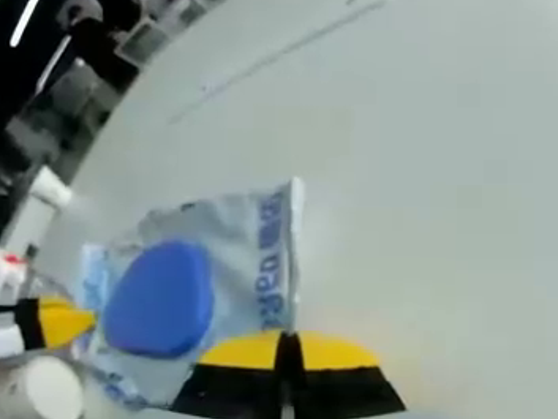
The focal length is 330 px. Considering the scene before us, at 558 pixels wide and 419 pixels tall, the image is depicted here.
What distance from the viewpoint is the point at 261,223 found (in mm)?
164

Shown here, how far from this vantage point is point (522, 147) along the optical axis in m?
0.11

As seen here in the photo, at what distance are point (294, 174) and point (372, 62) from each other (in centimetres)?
9.4

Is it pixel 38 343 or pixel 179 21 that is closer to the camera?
pixel 38 343

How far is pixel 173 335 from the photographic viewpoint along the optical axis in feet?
0.52

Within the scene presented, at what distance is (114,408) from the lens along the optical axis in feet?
0.56

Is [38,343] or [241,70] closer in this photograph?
[38,343]

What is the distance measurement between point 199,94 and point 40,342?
32.4cm

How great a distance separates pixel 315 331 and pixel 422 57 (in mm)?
160

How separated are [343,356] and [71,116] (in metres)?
5.21

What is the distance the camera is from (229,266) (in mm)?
165

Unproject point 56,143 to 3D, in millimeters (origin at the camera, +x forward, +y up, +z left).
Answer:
(4072, 915, 3294)

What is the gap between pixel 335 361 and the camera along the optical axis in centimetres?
9.0

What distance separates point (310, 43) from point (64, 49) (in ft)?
16.82

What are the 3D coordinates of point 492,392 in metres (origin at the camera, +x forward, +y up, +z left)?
(0.073, -0.056, -0.062)

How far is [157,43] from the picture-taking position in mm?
2413

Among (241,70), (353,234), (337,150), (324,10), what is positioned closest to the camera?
(353,234)

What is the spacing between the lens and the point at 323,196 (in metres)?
0.16

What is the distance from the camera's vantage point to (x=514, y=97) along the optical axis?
0.385 feet

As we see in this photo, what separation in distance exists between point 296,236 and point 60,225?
579mm

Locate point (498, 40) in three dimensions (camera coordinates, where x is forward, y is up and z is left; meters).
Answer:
(0.138, 0.091, -0.122)

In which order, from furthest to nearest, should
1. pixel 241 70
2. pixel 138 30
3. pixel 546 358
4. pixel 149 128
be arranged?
pixel 138 30, pixel 149 128, pixel 241 70, pixel 546 358

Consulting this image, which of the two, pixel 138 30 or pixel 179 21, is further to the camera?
pixel 179 21
